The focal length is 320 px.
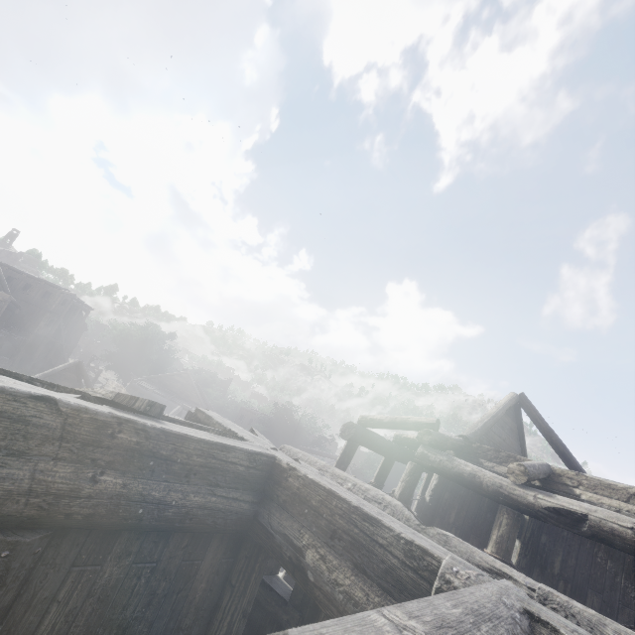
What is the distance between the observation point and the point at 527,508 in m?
6.34

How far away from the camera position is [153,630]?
284 cm

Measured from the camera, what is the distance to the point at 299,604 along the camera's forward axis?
488 centimetres

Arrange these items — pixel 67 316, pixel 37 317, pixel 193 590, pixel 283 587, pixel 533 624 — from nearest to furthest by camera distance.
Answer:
pixel 533 624 → pixel 193 590 → pixel 283 587 → pixel 37 317 → pixel 67 316

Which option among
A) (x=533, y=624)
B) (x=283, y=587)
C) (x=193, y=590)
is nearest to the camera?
(x=533, y=624)

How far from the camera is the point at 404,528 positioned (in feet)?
8.72

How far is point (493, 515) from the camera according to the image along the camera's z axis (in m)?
8.45

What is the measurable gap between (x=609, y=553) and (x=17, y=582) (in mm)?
10104

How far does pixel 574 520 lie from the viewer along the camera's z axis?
19.3ft

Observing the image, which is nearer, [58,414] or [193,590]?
[58,414]

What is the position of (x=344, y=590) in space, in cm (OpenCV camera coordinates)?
(21, 213, 248)

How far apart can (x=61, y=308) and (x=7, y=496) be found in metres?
46.2

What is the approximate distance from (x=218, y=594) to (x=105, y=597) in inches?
46.1

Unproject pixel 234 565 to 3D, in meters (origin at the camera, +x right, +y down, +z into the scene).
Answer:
(-0.88, 2.63, 3.38)

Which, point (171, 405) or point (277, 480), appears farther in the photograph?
point (171, 405)

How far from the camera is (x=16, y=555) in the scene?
2.07 m

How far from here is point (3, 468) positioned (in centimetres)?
201

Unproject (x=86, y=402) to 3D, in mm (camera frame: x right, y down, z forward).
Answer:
(-1819, 669, 2504)

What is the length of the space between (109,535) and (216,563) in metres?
1.21

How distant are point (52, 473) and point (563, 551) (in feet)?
32.8

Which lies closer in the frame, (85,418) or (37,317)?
(85,418)

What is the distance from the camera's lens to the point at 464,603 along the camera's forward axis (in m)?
1.41

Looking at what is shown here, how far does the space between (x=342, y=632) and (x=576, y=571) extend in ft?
31.7
